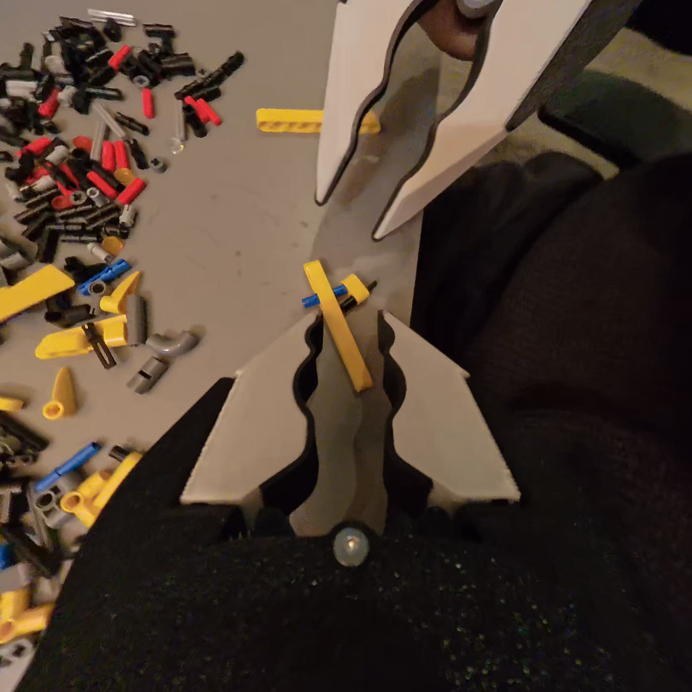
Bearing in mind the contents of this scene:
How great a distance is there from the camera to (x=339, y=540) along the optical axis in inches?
2.14

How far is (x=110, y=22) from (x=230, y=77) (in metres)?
0.064

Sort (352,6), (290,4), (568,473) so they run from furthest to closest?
1. (290,4)
2. (568,473)
3. (352,6)

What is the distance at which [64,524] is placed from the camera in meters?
0.132

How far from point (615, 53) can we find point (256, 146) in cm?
196.0

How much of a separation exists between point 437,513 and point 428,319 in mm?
174

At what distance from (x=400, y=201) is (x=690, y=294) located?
155 mm

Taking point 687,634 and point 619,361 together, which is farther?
point 619,361

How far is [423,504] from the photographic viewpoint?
0.069 metres

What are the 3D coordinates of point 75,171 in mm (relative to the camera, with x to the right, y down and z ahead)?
(-134, -86, 160)

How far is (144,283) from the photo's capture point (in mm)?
158

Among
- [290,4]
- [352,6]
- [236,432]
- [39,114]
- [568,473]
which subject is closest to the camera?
[236,432]

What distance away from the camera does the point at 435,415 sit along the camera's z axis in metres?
0.081

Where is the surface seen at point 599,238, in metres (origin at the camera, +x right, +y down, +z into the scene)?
(0.159, -0.067, 0.192)

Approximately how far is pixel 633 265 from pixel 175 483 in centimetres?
23.8

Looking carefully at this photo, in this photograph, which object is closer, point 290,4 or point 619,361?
point 619,361

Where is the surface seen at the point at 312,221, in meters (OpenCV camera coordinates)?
(-0.018, -0.069, 0.176)

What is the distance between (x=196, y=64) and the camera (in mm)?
188

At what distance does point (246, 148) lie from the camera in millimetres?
180

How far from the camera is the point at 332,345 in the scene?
163 millimetres

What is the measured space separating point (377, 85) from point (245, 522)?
14.6 cm

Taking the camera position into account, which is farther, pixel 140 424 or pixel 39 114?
pixel 39 114

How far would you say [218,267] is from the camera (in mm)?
164
